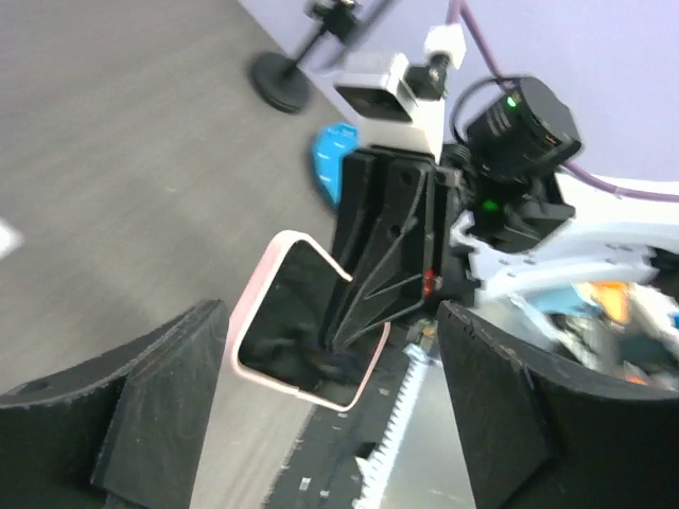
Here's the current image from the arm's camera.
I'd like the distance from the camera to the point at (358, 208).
26.8 centimetres
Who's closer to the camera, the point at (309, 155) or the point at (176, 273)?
the point at (176, 273)
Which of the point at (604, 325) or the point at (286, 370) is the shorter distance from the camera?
the point at (286, 370)
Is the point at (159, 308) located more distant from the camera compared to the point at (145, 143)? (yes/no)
no
